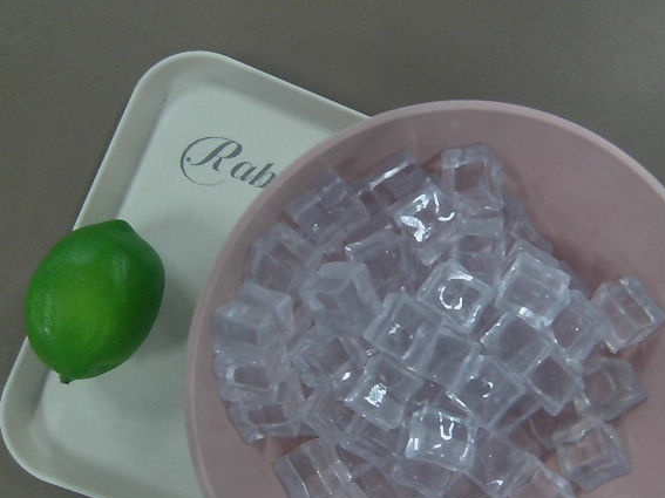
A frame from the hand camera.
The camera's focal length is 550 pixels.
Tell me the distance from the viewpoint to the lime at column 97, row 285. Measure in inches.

8.6 inches.

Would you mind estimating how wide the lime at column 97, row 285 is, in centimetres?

6.1 centimetres.

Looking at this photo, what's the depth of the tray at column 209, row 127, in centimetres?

26.0 centimetres.

